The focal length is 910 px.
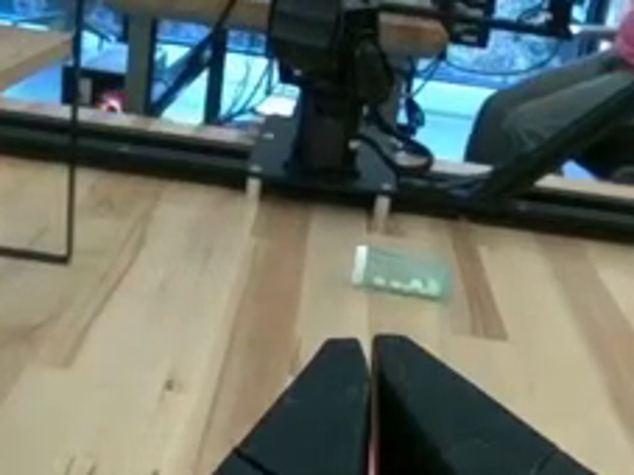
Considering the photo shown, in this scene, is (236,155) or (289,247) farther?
(236,155)

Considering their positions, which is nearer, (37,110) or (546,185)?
(546,185)

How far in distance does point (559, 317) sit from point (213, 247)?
23.9 centimetres

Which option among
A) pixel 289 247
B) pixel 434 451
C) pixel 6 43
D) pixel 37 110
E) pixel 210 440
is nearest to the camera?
pixel 434 451

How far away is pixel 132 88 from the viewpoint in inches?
81.05

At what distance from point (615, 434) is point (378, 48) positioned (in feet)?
1.207

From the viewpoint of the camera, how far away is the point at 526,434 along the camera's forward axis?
80 mm

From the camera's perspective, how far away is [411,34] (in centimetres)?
193.0

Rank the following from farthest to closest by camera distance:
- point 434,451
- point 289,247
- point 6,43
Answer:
point 289,247 → point 6,43 → point 434,451

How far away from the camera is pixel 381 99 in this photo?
74.3 cm

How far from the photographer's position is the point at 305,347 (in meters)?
0.519

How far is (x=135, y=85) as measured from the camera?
2.055 m

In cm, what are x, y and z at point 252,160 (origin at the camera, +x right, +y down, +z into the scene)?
(-5.5, -6.4, 75.5)

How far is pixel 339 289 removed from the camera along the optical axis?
60.2 centimetres

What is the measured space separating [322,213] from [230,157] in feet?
0.362

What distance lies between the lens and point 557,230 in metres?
0.768

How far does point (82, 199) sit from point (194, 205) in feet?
0.280

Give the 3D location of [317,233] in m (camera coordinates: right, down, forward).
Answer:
(-0.001, -0.003, 0.690)

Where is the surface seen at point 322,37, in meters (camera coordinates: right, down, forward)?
(0.003, -0.155, 0.700)

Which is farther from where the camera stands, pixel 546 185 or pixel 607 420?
pixel 546 185

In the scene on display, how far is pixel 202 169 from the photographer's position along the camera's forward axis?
76.2cm

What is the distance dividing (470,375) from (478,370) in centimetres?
1.1
